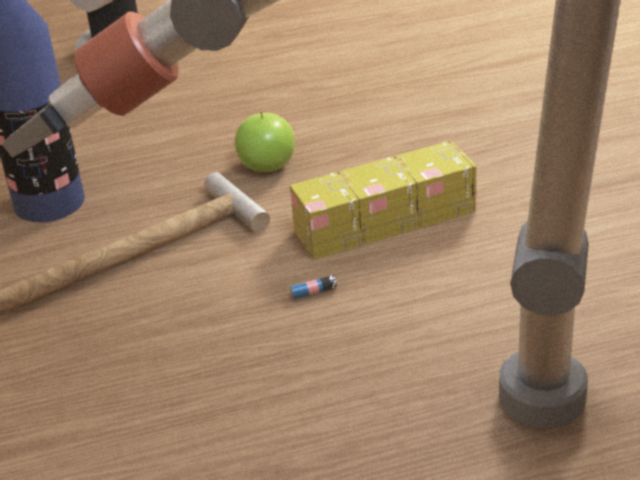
Depth-wise, the point at [546, 195] or the box at [383, 199]: which comes first?
The point at [546, 195].
Depth reading at the battery at [313, 287]?
1.31 m.
For my depth test, please say which of the point at [284, 76] and the point at [31, 158] is the farther object.
The point at [284, 76].
depth of the point at [315, 197] relative to the point at [566, 78], how much more
0.42 m.
